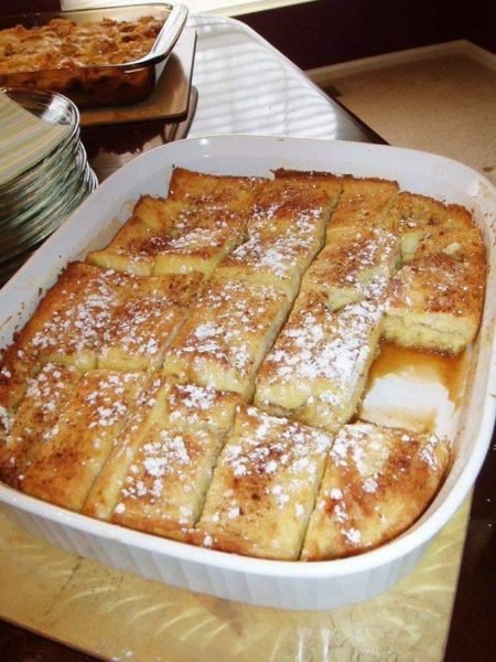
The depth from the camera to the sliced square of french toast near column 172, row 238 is 521 millimetres.
